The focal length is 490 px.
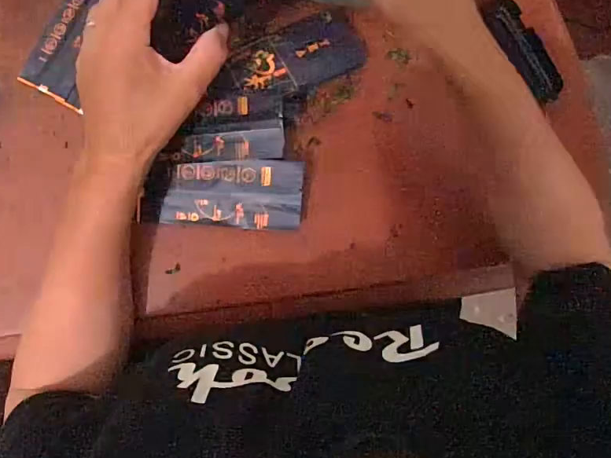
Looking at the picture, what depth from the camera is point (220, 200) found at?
0.38 meters

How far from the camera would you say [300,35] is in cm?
38.1

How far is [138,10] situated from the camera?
0.27 m

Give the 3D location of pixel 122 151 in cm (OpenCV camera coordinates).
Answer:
(-11.4, -5.1, 28.9)

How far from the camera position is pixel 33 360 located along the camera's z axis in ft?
1.03

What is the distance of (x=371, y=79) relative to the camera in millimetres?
421

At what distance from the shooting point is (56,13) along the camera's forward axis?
0.36 m

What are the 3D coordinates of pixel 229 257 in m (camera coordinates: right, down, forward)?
(-0.062, 0.023, 0.391)

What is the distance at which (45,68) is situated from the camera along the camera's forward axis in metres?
0.36

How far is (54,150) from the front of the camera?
366 mm

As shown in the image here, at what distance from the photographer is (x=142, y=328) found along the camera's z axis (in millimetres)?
385
